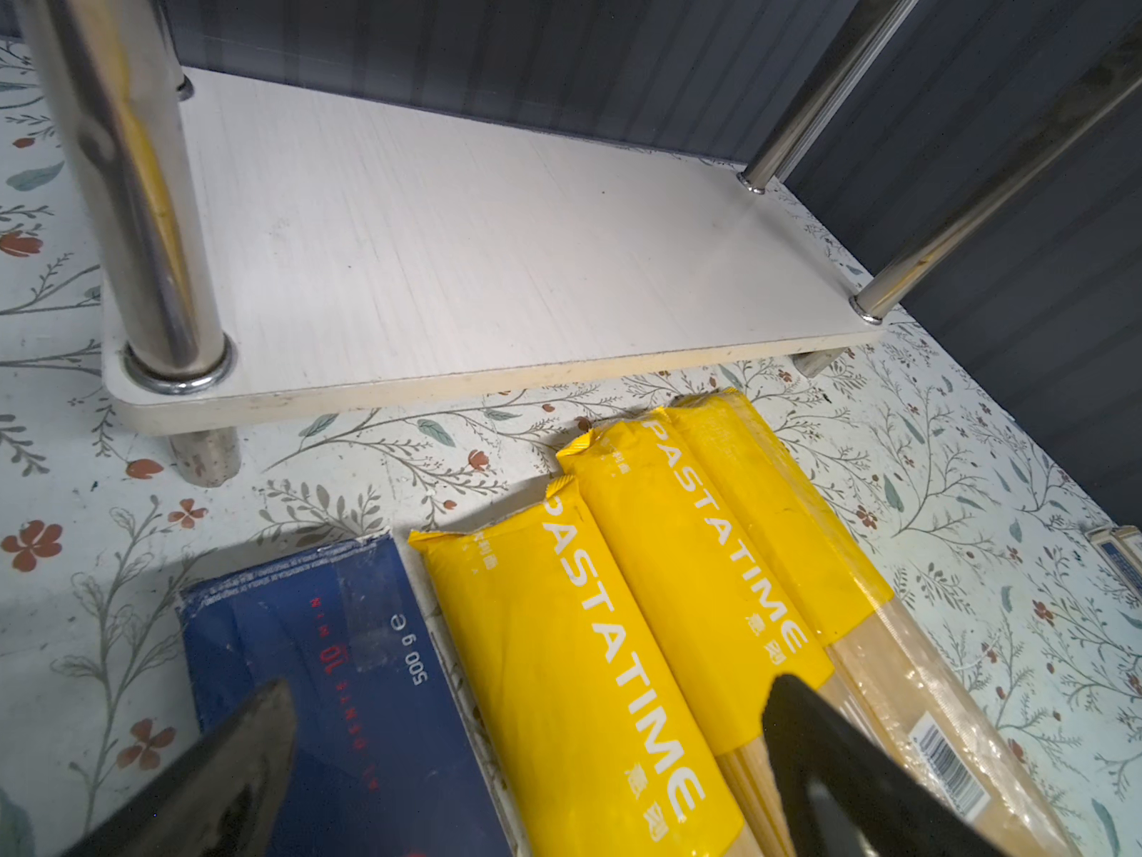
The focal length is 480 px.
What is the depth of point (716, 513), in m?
0.26
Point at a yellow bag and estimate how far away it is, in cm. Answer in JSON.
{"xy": [617, 783], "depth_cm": 17.3}
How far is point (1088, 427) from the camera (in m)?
0.55
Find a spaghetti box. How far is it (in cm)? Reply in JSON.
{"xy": [312, 620], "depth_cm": 15.7}
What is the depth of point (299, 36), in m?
0.40
